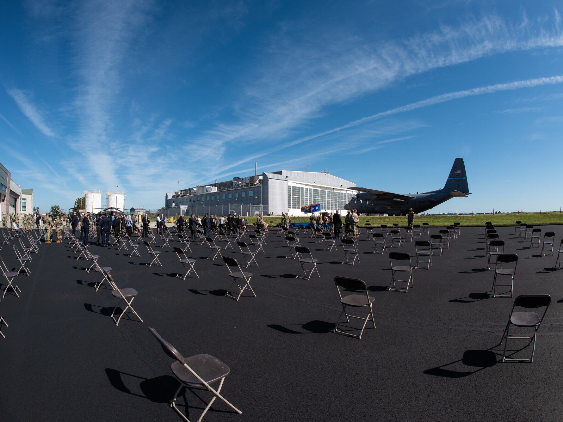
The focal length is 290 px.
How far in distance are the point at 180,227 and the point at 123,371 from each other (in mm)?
20861

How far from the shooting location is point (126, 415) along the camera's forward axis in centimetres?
269

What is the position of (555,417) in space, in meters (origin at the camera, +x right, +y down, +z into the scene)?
(2.44, 1.84, 2.49)

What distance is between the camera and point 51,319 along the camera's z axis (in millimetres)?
5177

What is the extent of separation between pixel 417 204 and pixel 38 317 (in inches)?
1496

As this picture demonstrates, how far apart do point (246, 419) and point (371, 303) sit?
3.10 m

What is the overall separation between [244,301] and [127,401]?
3.37 m

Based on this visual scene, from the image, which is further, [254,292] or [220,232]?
[220,232]

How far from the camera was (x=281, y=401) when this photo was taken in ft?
9.21

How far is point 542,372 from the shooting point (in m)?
3.17

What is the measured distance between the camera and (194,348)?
392 centimetres

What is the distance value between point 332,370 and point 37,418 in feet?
9.62

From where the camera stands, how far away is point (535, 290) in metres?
6.32

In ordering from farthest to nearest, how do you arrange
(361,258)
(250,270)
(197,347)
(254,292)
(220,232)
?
(220,232), (361,258), (250,270), (254,292), (197,347)

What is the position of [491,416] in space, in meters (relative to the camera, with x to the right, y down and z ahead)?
(1.91, 1.86, 2.55)

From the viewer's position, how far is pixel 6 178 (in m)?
52.5

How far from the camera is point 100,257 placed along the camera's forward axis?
494 inches

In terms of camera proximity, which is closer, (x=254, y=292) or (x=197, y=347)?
(x=197, y=347)

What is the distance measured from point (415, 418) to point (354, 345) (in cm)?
146

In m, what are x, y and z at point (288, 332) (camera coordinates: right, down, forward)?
(0.12, 1.91, 4.51)

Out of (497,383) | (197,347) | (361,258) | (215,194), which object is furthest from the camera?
(215,194)

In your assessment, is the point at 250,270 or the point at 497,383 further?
the point at 250,270

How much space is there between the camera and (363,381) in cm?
312
